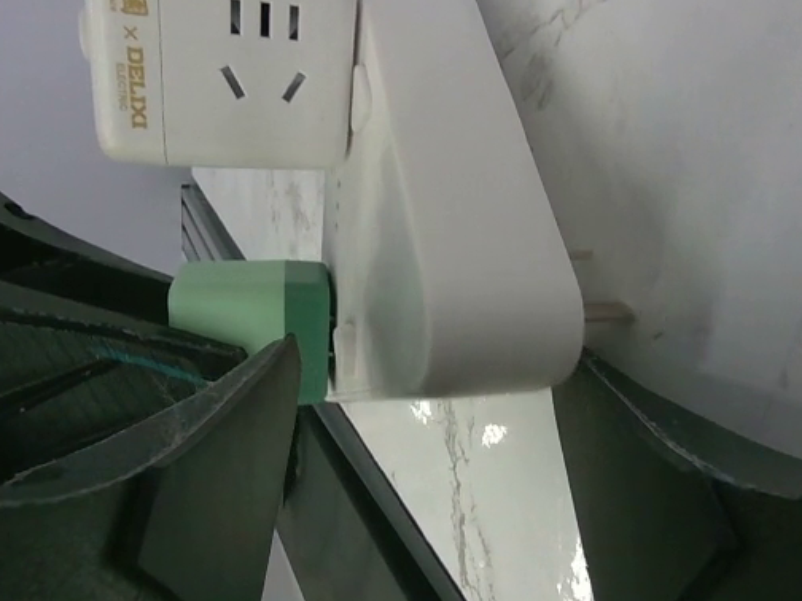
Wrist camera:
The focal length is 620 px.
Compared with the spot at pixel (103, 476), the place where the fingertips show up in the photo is higher.
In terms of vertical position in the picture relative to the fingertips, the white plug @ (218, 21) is further up.
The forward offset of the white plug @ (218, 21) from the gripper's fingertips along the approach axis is 4.8 centimetres.
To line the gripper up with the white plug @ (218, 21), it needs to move 4.5 centimetres left.
